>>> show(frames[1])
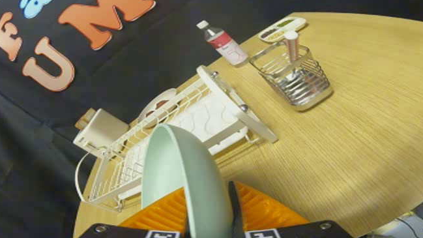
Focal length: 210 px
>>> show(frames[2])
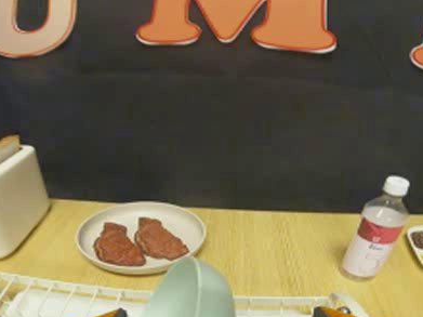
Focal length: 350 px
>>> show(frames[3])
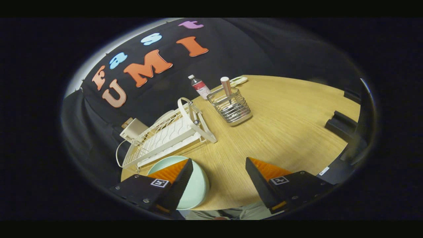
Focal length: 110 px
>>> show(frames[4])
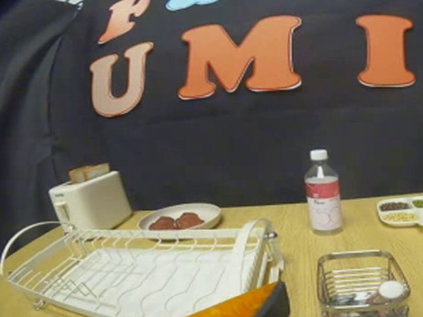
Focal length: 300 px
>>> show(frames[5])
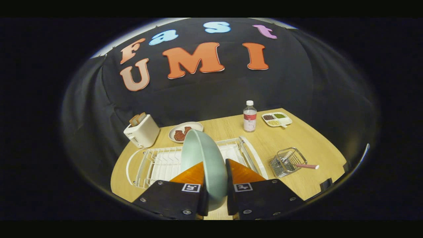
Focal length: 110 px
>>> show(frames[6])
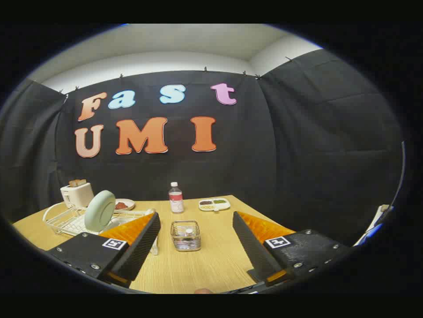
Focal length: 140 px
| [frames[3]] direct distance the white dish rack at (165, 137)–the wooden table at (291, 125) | 43.7 cm |
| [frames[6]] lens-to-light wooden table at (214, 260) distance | 29.7 cm |
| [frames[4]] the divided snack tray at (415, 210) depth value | 48.0 cm |
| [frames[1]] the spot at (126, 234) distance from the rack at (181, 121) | 45.6 cm |
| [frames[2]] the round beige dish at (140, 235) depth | 52.8 cm |
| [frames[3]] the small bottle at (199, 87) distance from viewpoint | 51.2 cm |
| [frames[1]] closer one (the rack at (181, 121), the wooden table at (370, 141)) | the wooden table |
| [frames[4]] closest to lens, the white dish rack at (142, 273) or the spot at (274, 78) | the white dish rack at (142, 273) |
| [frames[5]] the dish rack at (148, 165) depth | 37.9 cm |
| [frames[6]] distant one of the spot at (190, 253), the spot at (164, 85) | the spot at (164, 85) |
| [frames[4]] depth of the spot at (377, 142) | 65.8 cm |
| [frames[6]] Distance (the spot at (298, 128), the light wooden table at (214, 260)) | 95.8 cm |
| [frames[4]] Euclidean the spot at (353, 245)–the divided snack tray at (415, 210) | 18.4 cm |
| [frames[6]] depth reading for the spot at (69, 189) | 46.2 cm |
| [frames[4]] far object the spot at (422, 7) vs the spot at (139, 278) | the spot at (422, 7) |
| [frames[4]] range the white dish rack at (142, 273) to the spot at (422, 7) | 97.0 cm |
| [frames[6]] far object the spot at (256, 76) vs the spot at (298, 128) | the spot at (256, 76) |
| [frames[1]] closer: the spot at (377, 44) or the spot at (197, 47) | the spot at (377, 44) |
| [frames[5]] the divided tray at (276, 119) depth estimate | 53.1 cm |
